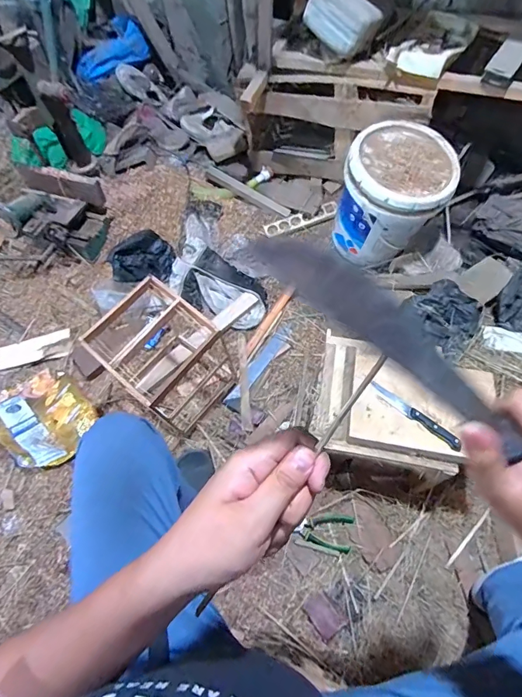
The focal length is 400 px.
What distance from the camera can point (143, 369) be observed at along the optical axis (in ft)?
3.715

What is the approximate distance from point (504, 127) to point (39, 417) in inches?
71.54

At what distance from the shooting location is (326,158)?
4.653 feet

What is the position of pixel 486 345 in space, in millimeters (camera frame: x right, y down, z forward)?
(647, -9, 1148)

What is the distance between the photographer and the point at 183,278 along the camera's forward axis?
122.6 centimetres

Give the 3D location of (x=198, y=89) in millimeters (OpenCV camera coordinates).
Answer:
(-285, -1176, 1820)

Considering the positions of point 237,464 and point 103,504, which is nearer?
point 237,464

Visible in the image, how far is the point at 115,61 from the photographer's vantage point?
1.717 metres

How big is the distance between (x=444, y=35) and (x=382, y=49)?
6.89 inches

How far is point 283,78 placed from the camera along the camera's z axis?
1.222 metres

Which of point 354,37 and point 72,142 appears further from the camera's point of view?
point 72,142

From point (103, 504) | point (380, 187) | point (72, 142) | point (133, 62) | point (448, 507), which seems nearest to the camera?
point (103, 504)

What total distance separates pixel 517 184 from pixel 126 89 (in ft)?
5.178

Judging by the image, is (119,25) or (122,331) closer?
(122,331)

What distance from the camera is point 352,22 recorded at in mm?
1024

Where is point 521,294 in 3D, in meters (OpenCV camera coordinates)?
(0.773, -0.160, 1.189)

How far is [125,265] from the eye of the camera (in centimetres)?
117.9

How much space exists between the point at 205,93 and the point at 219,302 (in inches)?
46.02

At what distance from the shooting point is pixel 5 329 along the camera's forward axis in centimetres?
125.0

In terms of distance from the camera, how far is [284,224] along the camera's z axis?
4.654 ft

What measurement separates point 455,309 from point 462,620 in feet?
2.637

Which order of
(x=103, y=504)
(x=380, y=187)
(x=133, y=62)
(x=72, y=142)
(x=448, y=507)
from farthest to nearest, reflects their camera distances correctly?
1. (x=133, y=62)
2. (x=72, y=142)
3. (x=380, y=187)
4. (x=448, y=507)
5. (x=103, y=504)

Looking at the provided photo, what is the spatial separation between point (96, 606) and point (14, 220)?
1.207 m
